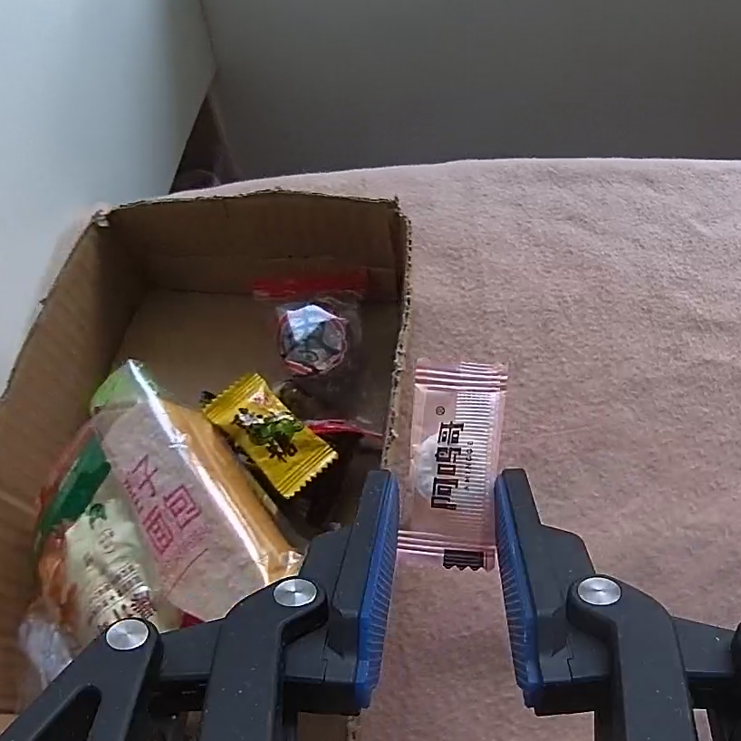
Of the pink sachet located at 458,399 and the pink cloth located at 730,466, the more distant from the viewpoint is the pink cloth.
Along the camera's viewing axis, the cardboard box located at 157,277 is 27.1 cm out.
